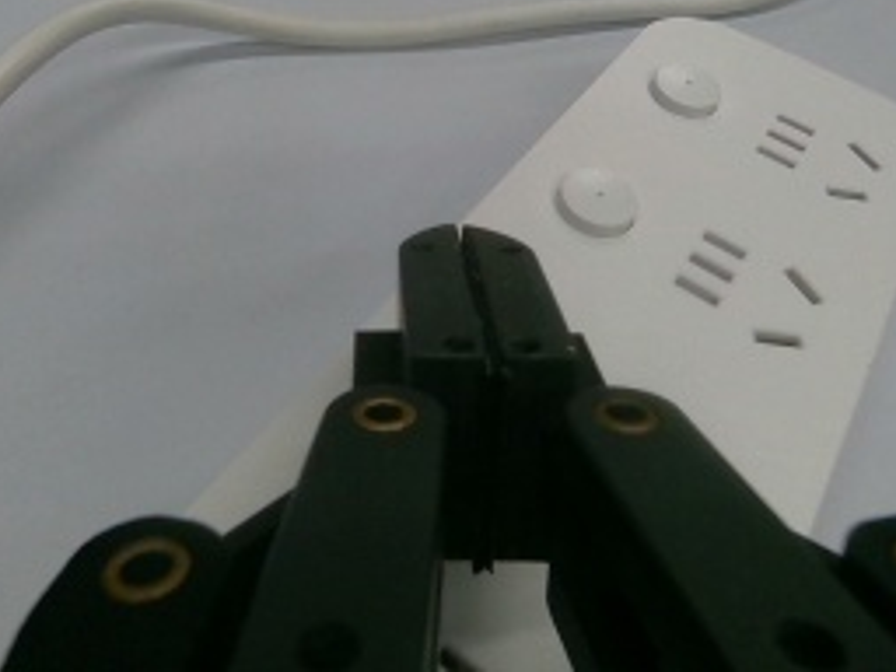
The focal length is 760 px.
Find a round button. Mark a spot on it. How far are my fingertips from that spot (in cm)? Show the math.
Where the fingertips would meet: pixel (446, 303), depth ≈ 11.4 cm
Round button: pixel (596, 201), depth ≈ 13.6 cm
Forward = object depth − fingertip depth = 13.6 − 11.4 = 2.2 cm
Right of the fingertips ≈ 2.9 cm
Down from the fingertips ≈ -1.7 cm
Total distance = √(forward² + right² + down²) = √(2.2² + 2.9² + (-1.7)²) = 4.0 cm
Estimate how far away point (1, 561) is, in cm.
12.0
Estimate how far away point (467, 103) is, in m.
0.200
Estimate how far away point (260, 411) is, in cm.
14.0
